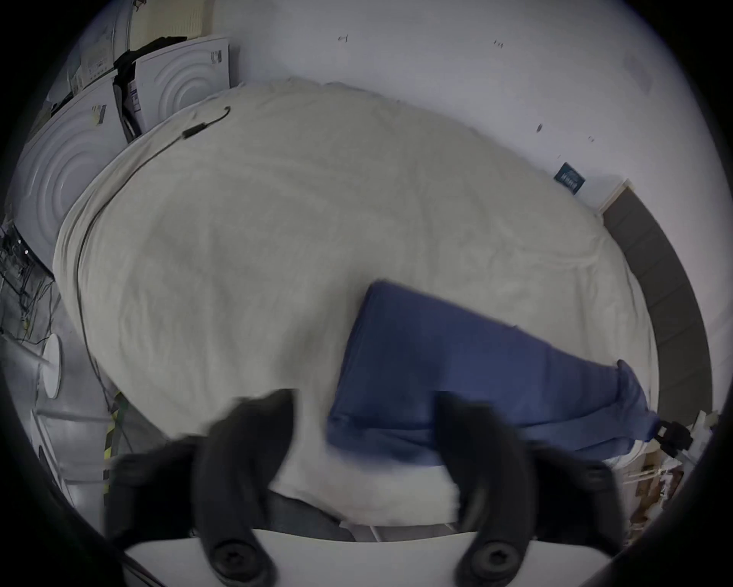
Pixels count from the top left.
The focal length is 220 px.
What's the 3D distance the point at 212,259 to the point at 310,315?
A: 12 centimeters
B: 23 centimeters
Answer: A
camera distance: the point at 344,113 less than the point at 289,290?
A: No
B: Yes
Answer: A
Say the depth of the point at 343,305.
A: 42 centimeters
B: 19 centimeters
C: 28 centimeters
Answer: B
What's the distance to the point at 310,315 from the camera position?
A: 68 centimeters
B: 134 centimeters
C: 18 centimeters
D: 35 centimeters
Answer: C
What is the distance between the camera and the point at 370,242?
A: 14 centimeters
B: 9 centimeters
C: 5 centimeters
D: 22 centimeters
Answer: D
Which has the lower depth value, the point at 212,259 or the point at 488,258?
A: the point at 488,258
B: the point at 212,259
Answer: B
